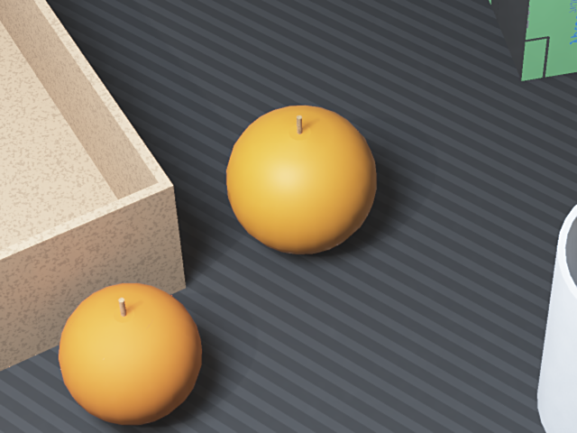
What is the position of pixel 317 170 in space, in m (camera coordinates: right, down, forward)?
(0.014, -0.021, 0.808)

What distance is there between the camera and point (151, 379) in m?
0.755

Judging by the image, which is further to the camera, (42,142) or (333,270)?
(42,142)

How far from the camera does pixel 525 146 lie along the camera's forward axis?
2.943ft

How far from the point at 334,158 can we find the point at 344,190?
0.016 meters

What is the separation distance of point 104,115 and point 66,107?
75 millimetres

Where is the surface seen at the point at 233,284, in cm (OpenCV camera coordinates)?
(-2.7, 3.3, 84.5)

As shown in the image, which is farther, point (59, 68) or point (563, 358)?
point (59, 68)

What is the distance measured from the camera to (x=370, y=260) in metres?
0.852

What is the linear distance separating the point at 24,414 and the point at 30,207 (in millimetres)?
123

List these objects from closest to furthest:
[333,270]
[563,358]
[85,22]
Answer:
[563,358] < [333,270] < [85,22]

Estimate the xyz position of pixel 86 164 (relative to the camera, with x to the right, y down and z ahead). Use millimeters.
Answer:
(-104, -27, 894)

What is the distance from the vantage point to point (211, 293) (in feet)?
2.760

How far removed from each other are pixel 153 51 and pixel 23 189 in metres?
0.118

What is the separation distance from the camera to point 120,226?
78.8 centimetres

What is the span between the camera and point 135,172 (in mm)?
821

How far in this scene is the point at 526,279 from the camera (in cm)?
84.1

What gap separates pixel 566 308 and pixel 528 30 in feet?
0.753

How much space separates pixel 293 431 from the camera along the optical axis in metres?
0.789

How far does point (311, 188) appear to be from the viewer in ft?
2.648

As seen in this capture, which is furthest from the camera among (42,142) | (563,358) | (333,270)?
(42,142)

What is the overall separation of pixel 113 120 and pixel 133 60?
0.133 m

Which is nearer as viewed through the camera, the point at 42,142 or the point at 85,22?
the point at 42,142
